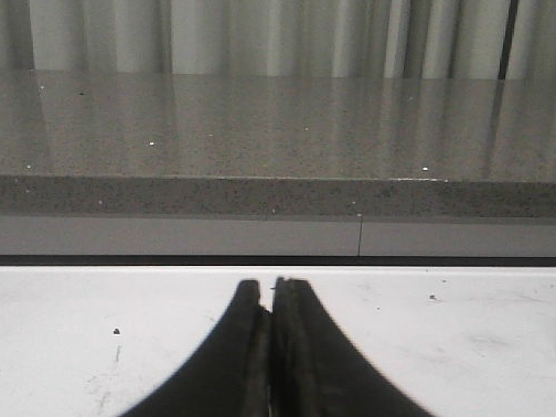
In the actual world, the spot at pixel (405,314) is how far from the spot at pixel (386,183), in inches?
Close to 4.9 inches.
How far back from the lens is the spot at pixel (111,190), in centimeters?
Close to 51.5 centimeters.
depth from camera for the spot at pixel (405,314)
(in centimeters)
Somewhere near 47.8 centimeters.
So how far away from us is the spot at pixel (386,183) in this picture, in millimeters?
It's roughly 521 millimeters from the lens.
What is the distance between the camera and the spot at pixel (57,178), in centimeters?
The spot at pixel (57,178) sits about 50.8 centimeters away.
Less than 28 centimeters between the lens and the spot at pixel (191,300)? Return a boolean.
False
